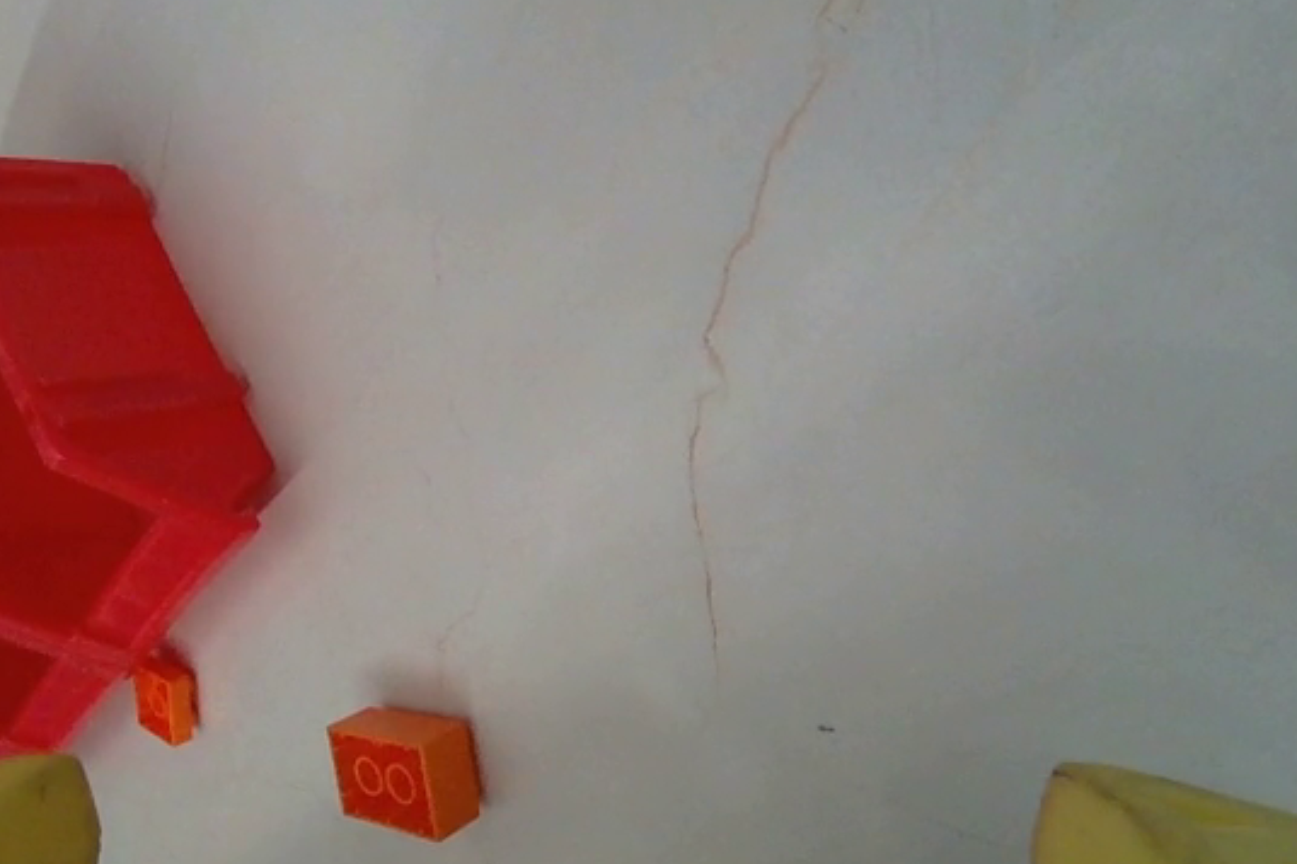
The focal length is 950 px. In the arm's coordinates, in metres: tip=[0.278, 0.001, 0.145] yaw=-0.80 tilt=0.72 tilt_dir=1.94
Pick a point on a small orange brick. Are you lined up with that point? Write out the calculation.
Small orange brick: at (160, 681)
Going straight down, the gripper lands at: (967, 526)
Error right in the picture ≈ -0.319 m
Error up in the picture ≈ -0.125 m
Picture right, in the arm's axes = (cos(yaw), sin(yaw)) = (cos(-0.80), sin(-0.80)) = (0.697, -0.717)
Picture up, in the arm's axes = (-sin(yaw), cos(yaw)) = (0.717, 0.697)
Move = error right × picture right + error up × picture up = -0.319 × (0.697, -0.717) + (-0.125) × (0.717, 0.697) = (-0.312, 0.142) m
New position = tip + move = (0.278, 0.001) + (-0.312, 0.142) = (-0.034, 0.143) m
Distance to move = √((-0.312)² + 0.142²) = 0.343 m
Lined up (within 0.02 m)? 0.343 ≥ 0.02, so no
